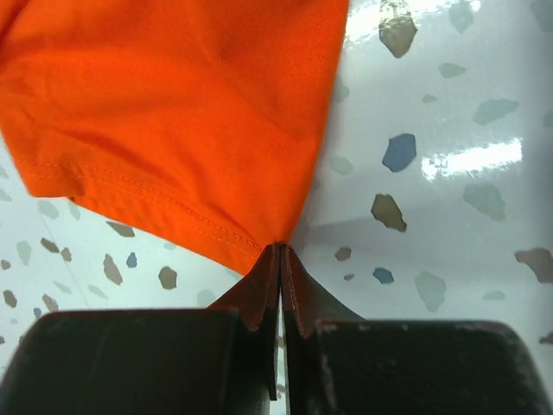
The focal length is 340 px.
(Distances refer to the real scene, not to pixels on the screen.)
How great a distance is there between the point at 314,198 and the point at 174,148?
6.9 centimetres

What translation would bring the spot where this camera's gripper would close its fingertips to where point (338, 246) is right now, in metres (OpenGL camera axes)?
(0.027, 0.002, -0.007)

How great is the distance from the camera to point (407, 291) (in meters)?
0.155

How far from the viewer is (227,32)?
0.433ft

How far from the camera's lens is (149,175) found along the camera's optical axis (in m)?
0.169

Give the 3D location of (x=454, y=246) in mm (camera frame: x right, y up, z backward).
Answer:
(72, -14, -141)

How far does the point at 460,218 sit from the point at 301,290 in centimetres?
8.2

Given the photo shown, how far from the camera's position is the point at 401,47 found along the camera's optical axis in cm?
12.0

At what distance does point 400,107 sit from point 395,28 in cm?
2.7

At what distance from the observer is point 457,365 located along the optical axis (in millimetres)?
31

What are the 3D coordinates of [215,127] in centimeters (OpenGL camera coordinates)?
(-3.0, 3.8, -15.0)

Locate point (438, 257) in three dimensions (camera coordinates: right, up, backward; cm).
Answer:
(6.6, -1.9, -14.5)

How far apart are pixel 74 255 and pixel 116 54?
0.413 ft

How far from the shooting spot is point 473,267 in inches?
5.60

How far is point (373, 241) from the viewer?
15.1cm

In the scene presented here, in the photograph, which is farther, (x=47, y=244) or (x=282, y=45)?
(x=47, y=244)

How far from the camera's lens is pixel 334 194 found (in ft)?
0.485

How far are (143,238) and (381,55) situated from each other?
14.8cm

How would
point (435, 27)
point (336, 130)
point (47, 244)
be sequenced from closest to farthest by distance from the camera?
point (435, 27)
point (336, 130)
point (47, 244)

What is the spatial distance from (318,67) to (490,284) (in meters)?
0.114

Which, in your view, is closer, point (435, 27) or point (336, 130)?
point (435, 27)

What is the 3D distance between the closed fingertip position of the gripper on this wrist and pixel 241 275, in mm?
38

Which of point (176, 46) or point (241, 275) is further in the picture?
point (241, 275)

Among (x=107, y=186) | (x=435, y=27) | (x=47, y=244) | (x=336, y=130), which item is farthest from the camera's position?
(x=47, y=244)

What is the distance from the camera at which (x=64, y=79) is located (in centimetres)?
16.0

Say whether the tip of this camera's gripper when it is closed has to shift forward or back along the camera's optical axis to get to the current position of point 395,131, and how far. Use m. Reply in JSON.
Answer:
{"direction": "back", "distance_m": 0.018}

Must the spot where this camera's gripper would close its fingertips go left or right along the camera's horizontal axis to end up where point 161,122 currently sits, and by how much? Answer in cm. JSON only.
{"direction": "left", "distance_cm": 5.5}
